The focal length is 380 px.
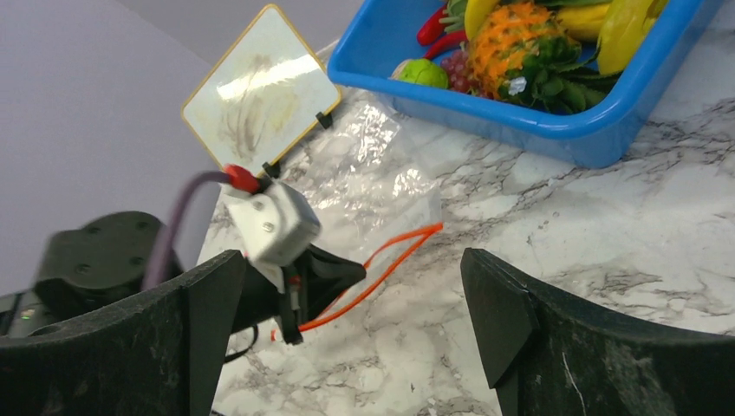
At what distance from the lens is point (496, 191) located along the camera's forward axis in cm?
42.1

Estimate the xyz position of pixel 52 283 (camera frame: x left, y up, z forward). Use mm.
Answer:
(172, -40, 201)

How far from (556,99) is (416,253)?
22.4 cm

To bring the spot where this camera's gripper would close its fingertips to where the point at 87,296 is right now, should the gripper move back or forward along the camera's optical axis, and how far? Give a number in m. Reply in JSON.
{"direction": "forward", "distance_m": 0.056}

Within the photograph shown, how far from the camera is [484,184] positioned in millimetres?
434

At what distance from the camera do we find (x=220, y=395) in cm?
58.9

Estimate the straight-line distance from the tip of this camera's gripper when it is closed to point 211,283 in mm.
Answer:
54

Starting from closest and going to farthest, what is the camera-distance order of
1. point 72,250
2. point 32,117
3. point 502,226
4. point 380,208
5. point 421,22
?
point 72,250
point 502,226
point 380,208
point 421,22
point 32,117

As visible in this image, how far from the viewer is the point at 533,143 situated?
1.213 feet

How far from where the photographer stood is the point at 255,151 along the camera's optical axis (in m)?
0.726

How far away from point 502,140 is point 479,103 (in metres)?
0.125

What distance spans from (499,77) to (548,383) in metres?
0.359

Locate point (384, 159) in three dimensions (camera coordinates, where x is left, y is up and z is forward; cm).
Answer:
(-2.1, 7.5, 56.0)

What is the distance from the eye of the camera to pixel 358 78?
17.79 inches

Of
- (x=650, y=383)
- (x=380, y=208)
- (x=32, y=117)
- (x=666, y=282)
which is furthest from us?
(x=32, y=117)

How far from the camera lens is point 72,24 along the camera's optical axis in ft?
2.399

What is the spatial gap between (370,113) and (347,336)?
1.170 feet

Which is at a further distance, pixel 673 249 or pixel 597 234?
pixel 597 234

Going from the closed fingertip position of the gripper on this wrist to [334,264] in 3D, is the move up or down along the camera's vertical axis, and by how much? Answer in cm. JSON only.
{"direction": "down", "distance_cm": 3.2}

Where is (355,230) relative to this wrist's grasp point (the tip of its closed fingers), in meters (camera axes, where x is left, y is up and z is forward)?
(0.014, -0.011, 0.390)

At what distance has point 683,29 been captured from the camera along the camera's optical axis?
0.244m

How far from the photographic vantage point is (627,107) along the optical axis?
244mm

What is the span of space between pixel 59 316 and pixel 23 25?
2.459 feet

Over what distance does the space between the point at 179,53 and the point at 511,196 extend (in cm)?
85.9

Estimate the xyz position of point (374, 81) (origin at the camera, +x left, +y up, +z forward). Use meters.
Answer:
(-0.005, 0.147, 0.428)

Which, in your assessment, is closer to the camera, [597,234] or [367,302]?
[597,234]
